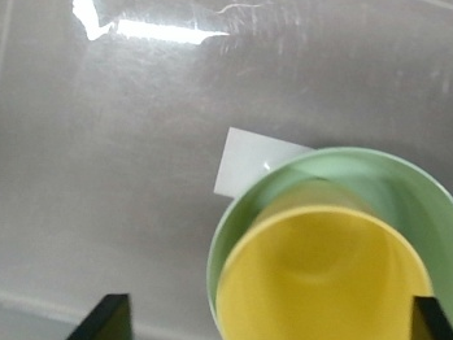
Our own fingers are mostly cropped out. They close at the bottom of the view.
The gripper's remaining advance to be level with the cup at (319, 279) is 100 mm.
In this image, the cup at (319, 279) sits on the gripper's right.
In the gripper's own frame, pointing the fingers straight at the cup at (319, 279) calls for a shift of 19 mm to the right and 21 mm down.
